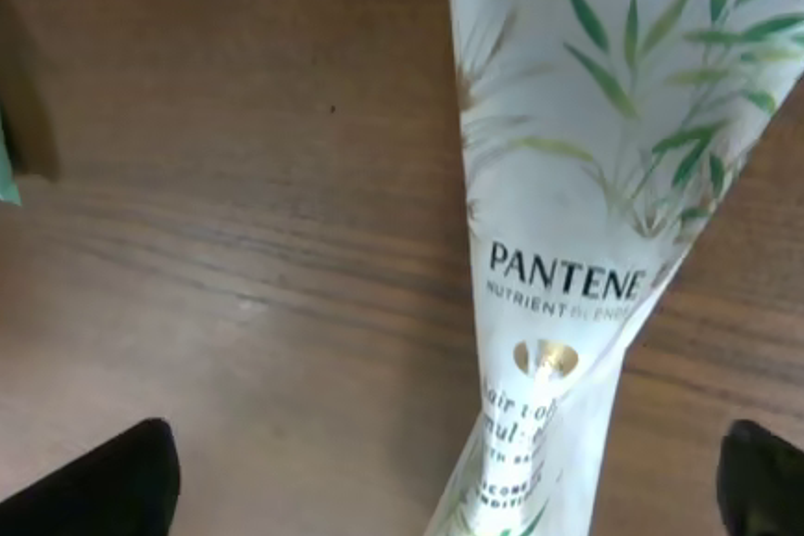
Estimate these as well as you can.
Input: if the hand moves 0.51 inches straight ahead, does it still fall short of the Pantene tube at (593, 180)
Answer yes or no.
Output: yes
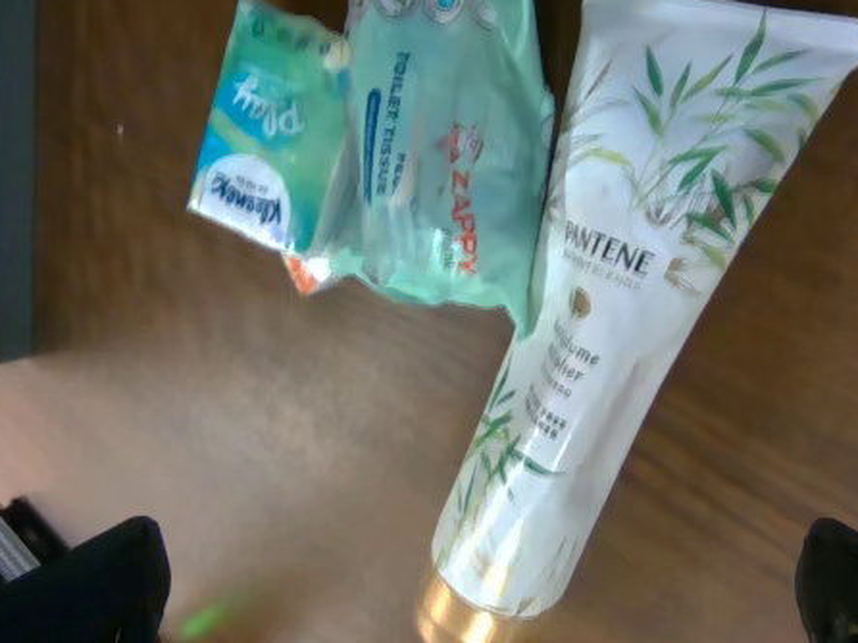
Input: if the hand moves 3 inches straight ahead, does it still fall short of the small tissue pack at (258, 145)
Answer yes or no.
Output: yes
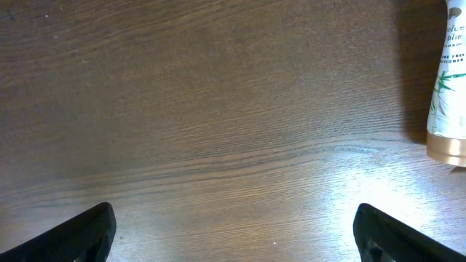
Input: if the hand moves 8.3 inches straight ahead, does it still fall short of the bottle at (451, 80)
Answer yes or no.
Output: no
